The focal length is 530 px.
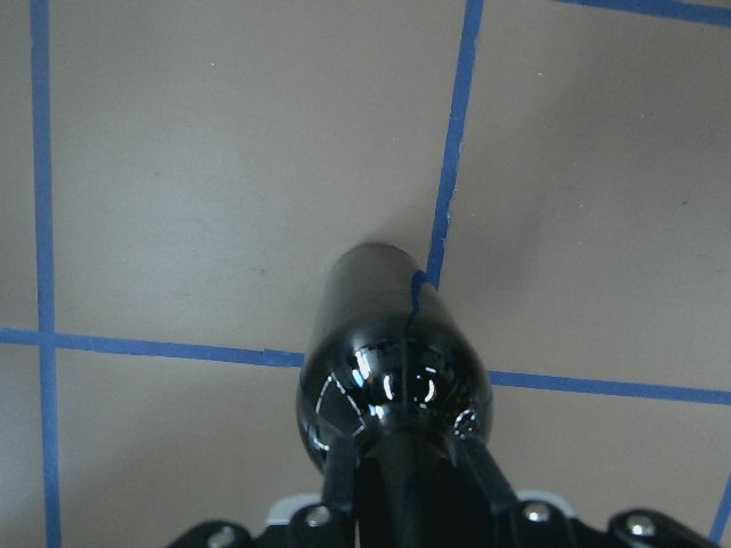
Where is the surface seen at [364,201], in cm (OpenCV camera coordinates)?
(-0.5, -4.2, 32.4)

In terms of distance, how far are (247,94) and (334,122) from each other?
0.052 metres

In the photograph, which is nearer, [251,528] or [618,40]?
[618,40]

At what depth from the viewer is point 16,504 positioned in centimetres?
36.4

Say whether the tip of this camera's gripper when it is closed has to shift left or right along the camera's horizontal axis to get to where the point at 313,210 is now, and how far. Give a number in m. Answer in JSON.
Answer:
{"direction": "left", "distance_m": 0.047}

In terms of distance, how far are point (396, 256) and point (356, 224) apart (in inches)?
1.40

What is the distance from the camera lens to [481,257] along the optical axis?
13.23 inches

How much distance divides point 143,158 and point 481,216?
0.679ft

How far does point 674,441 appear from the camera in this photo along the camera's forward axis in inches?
14.77

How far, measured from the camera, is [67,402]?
347 millimetres

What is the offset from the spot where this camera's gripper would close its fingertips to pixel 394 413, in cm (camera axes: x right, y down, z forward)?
(-0.4, -1.5, 0.7)

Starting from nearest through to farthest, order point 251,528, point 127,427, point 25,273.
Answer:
point 25,273 < point 127,427 < point 251,528

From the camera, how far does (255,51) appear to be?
301 millimetres

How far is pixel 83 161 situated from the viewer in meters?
0.311

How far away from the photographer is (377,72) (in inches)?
12.06

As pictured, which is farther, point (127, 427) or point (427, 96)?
point (127, 427)

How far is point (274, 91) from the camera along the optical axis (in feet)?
1.005

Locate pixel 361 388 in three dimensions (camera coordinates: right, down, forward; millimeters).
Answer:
(-4, 39, 175)

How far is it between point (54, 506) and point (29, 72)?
11.28 inches

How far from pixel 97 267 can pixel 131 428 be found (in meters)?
0.112

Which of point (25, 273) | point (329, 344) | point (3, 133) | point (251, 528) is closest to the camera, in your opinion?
point (329, 344)

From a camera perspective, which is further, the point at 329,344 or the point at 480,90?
the point at 480,90

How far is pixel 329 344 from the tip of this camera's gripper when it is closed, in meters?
0.053

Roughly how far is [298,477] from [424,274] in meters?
0.172

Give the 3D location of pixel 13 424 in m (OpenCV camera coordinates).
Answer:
(-0.239, 0.102, 0.349)

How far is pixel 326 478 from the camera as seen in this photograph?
0.434 feet

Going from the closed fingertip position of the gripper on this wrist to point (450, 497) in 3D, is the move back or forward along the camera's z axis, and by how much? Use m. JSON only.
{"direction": "back", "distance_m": 0.029}
